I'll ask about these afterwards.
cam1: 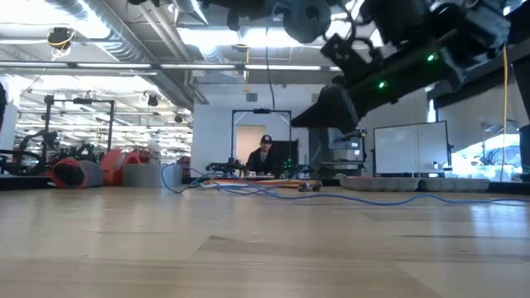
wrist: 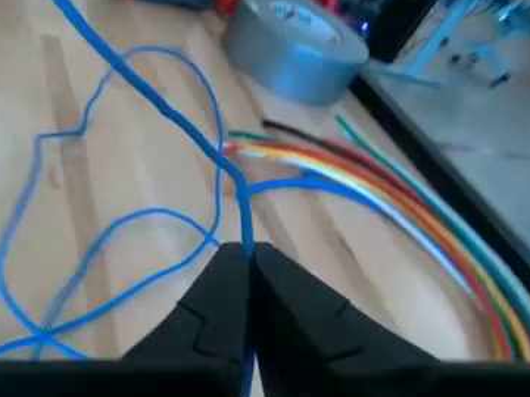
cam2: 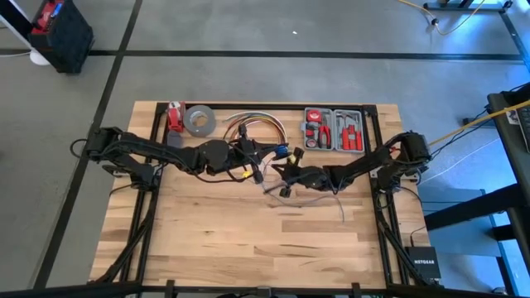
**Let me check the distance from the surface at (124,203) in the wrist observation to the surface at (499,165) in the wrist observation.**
They're about 303.9 cm apart.

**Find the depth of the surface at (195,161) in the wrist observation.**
Close to 30.6 cm.

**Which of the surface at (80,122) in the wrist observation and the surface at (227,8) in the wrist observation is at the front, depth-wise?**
That's the surface at (80,122) in the wrist observation.

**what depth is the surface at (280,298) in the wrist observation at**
The depth is 7.8 cm.

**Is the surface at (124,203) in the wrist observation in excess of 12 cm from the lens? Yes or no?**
yes

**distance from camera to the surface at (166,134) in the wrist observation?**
I'd estimate 31.2 cm.

